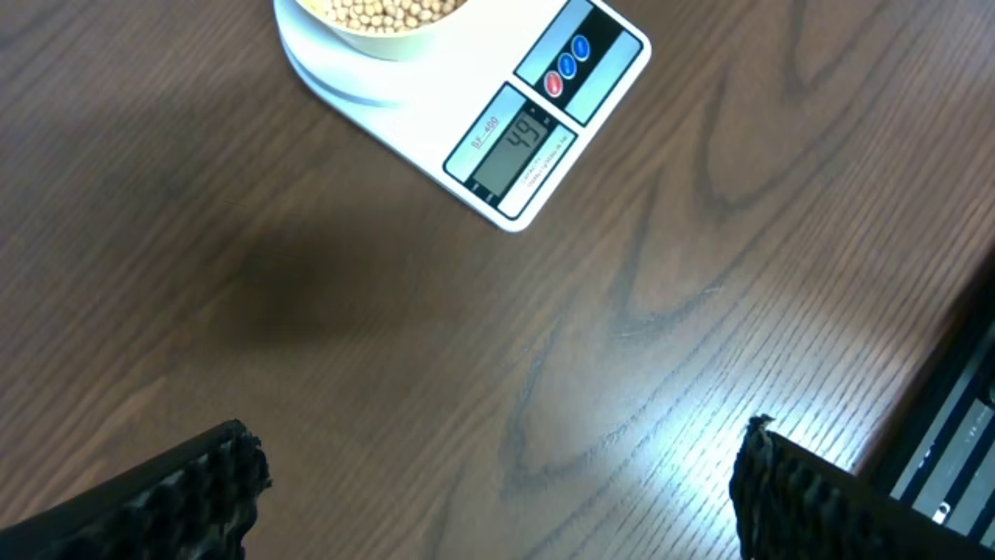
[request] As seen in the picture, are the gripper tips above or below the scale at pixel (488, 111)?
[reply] below
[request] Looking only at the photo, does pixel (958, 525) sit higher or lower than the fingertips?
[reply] lower
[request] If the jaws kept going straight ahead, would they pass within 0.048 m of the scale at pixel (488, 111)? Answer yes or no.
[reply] yes
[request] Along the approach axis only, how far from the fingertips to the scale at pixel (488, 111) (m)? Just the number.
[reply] 0.249
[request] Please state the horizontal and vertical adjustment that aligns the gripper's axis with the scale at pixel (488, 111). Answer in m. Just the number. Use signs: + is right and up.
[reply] (-0.008, 0.030)
